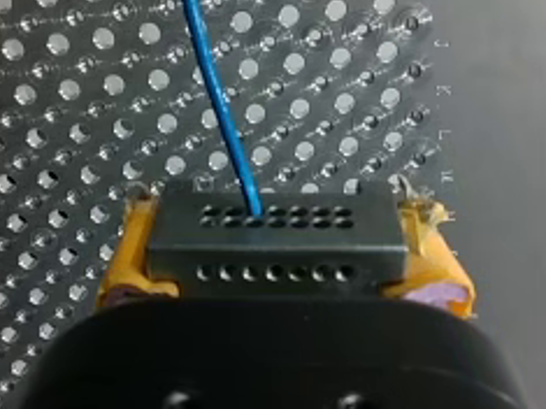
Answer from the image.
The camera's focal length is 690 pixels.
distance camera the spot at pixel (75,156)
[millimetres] Approximately 320 mm.
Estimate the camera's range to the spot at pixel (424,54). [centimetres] 29.5 cm, roughly.
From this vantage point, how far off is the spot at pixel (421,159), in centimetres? It's roughly 31.4 cm from the lens.
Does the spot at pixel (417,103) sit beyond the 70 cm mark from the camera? no
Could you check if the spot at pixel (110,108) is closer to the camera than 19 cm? no
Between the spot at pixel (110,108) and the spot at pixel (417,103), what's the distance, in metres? It's about 0.136 m.
